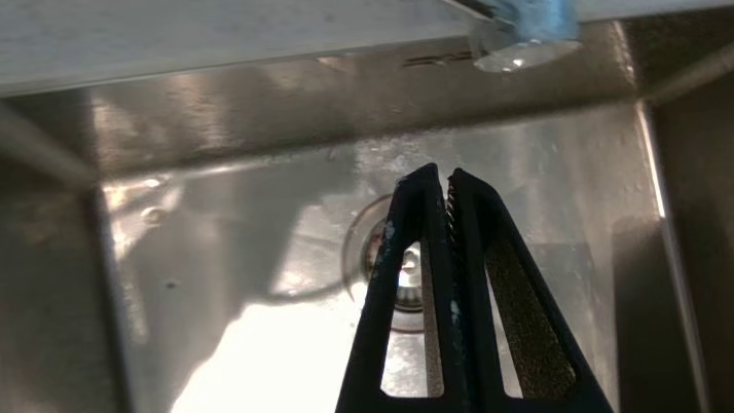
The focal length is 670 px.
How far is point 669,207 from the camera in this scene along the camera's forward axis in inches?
22.81

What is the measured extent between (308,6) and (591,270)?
1.175 feet

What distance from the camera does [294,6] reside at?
351mm

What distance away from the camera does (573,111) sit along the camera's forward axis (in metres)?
0.593

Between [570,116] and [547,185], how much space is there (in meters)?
0.067

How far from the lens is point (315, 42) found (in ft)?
1.154

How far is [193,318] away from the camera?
0.520 metres

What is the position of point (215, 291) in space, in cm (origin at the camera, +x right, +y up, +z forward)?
(-11.8, -6.7, 52.5)

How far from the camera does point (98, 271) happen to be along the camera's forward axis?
505 mm

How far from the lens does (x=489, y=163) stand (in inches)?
22.63

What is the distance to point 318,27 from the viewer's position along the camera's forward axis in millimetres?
353

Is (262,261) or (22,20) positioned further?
(262,261)

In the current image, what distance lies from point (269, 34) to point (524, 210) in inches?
12.15

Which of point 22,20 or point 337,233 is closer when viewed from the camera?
point 22,20

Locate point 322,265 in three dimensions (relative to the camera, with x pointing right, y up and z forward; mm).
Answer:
(-36, -48, 542)

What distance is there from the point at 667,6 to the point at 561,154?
0.191m

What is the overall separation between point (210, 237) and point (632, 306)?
36.5cm

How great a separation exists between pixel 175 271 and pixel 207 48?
23.5cm

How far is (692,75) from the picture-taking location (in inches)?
20.27

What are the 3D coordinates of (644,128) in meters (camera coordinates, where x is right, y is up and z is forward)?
(0.250, 0.070, 0.596)
